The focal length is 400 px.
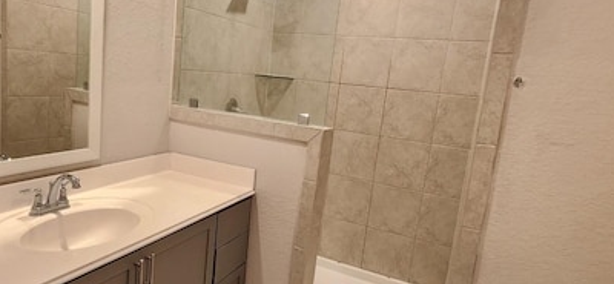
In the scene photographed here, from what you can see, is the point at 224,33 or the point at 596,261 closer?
the point at 596,261

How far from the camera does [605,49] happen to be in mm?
1320

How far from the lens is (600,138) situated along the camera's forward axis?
1.36 meters

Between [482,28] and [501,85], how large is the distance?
1057 millimetres

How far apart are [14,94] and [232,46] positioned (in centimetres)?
112

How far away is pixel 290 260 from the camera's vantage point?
5.90 feet

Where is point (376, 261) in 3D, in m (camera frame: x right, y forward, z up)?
(0.43, 2.70, -0.78)

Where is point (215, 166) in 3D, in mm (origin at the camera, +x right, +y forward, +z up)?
(-441, 1867, -116)

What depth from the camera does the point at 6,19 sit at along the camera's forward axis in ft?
3.95

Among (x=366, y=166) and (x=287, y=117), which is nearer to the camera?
(x=287, y=117)

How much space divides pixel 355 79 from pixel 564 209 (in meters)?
1.42

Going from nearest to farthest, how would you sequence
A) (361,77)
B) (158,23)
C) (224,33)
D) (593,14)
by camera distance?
(593,14)
(158,23)
(224,33)
(361,77)

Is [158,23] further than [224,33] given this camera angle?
No

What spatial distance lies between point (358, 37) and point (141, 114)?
1419mm

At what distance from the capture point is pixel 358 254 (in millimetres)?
2740

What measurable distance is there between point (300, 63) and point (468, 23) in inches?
37.8

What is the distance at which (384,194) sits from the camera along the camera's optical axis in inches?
104

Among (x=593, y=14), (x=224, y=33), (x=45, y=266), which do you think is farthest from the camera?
(x=224, y=33)

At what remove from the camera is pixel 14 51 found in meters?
1.24

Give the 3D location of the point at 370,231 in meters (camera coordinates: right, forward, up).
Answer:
(0.39, 2.70, -0.58)

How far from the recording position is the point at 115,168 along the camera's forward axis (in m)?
1.65

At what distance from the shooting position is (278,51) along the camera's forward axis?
2234 millimetres

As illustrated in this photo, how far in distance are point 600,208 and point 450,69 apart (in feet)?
3.91
